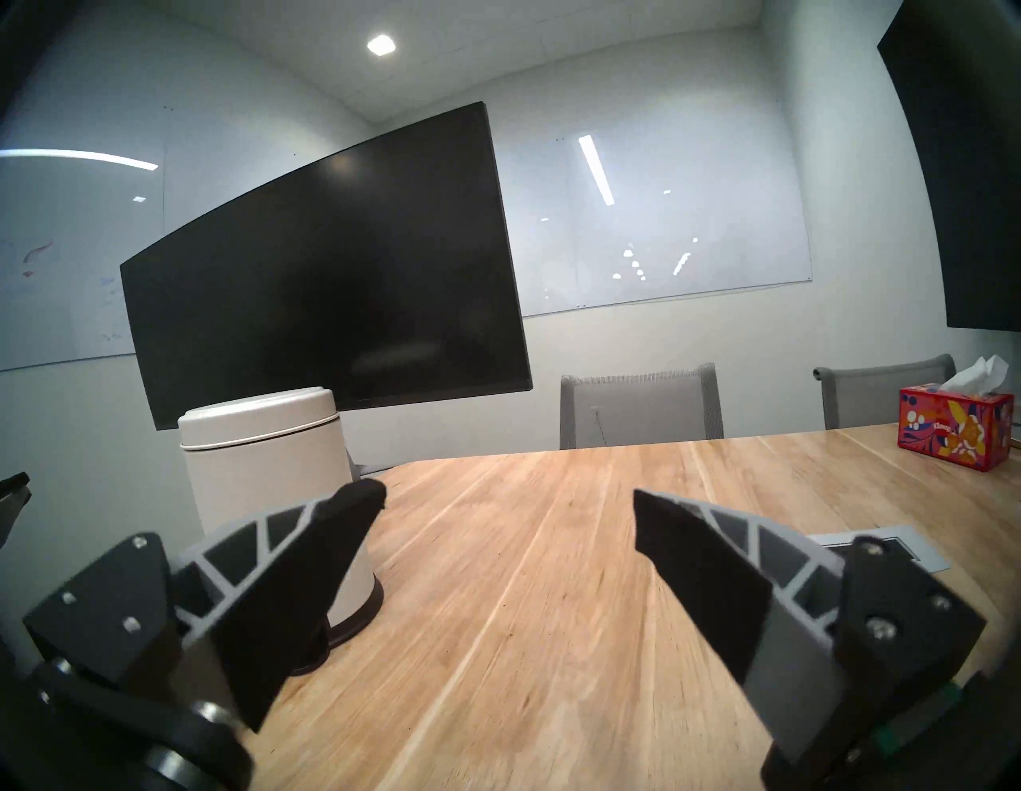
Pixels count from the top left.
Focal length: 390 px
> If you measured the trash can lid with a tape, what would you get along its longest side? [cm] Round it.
15
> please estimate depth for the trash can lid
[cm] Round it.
34
